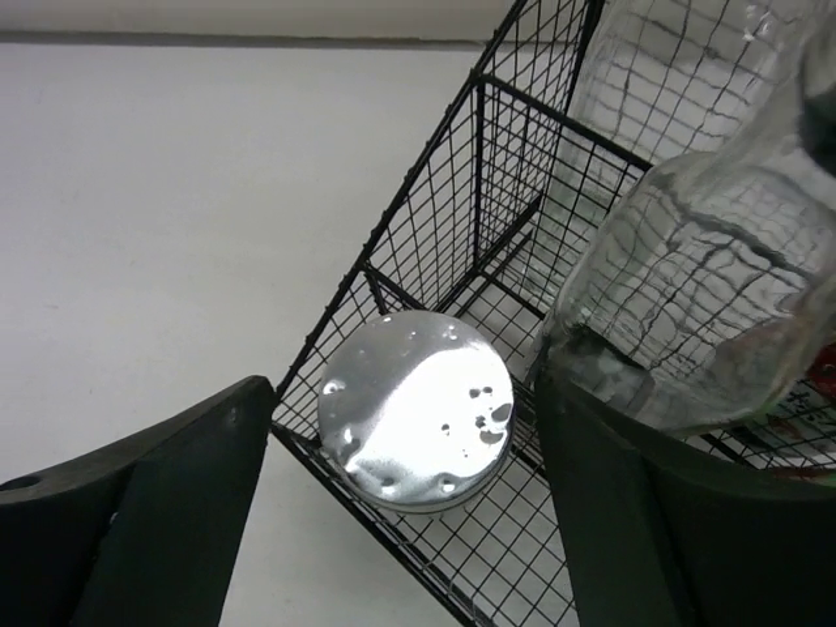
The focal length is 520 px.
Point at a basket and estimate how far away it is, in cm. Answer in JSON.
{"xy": [483, 549], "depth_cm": 29.8}
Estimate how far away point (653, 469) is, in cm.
7.8
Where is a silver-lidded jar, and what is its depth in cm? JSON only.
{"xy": [416, 395], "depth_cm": 14.4}
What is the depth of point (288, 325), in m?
0.363
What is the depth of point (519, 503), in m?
0.302
